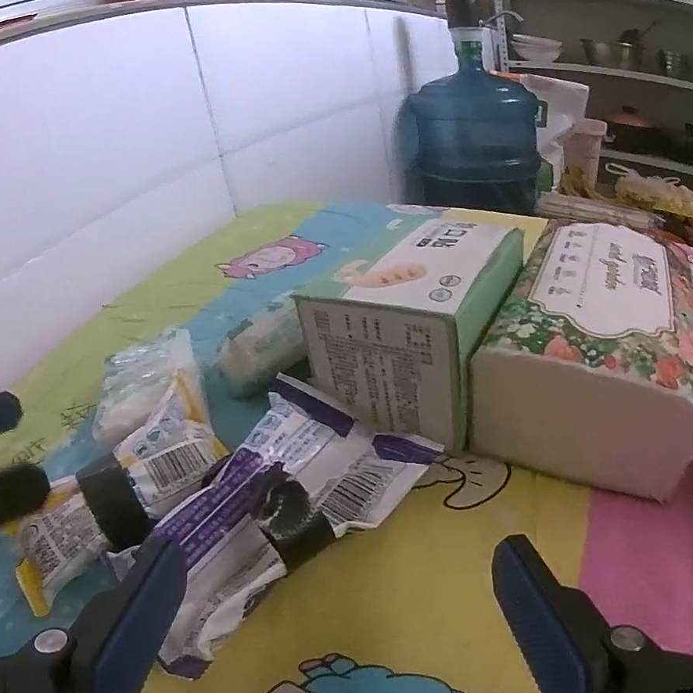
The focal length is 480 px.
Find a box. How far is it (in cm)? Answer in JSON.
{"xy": [393, 327], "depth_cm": 16.2}
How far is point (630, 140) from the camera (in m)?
1.403
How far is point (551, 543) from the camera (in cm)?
15.3
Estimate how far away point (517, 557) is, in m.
0.102
